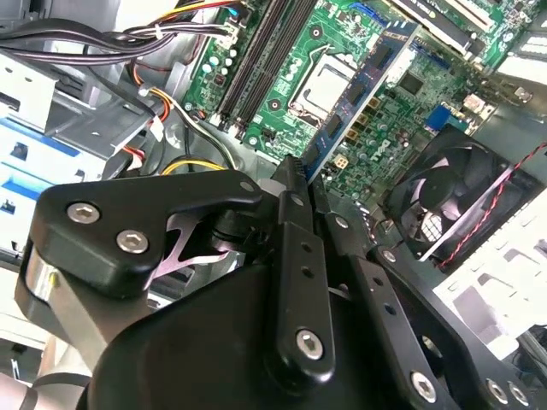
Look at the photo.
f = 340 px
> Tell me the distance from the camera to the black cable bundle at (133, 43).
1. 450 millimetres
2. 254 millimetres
2. 254 millimetres
